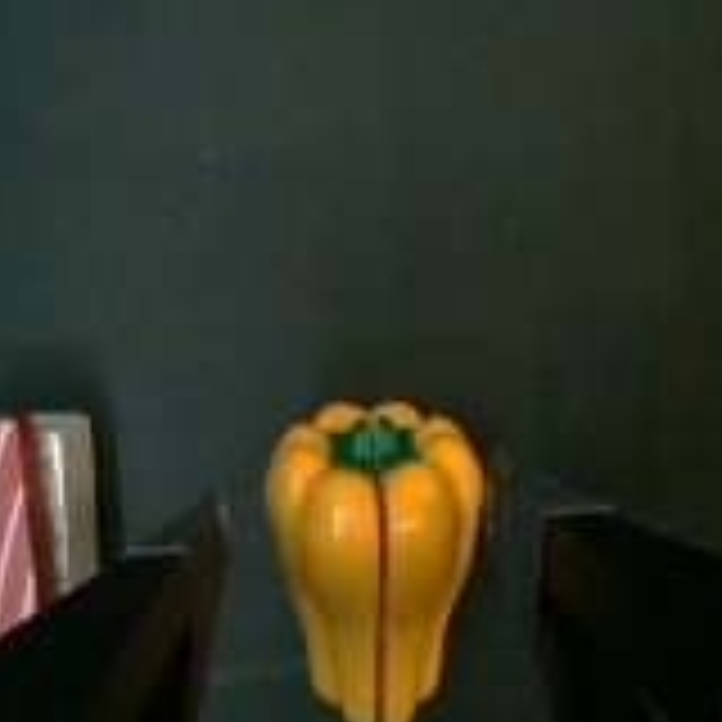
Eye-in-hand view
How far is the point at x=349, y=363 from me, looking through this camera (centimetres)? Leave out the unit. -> 20.5
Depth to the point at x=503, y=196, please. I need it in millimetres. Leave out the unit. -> 203
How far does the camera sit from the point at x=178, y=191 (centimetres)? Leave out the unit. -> 20.2
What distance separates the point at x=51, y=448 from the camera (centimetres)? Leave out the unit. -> 18.8
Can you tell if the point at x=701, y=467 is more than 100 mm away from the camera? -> yes
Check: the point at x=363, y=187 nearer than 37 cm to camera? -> yes
